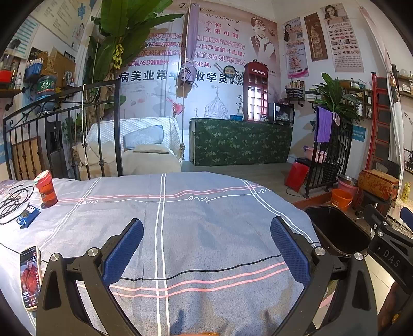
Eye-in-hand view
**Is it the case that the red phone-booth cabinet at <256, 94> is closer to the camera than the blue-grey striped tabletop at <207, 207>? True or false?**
False

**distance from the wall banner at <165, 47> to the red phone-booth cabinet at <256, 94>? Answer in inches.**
Approx. 74.5 in

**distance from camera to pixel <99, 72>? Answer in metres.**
Approx. 1.366 m

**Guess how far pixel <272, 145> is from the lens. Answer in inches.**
Approx. 104.7 in

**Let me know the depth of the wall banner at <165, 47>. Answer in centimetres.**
Approx. 202.8 cm

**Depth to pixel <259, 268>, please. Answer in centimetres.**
Approx. 21.8 cm

